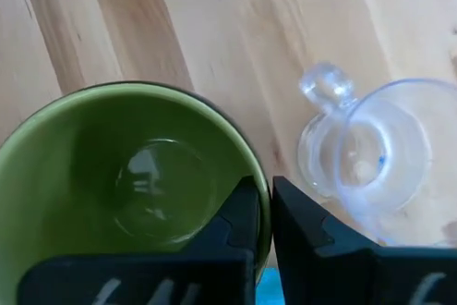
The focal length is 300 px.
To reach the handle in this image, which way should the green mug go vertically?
Up
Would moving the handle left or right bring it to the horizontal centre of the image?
Left
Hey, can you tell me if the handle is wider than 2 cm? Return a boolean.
True
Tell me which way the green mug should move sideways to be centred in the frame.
Right
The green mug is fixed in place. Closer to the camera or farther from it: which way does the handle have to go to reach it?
Closer
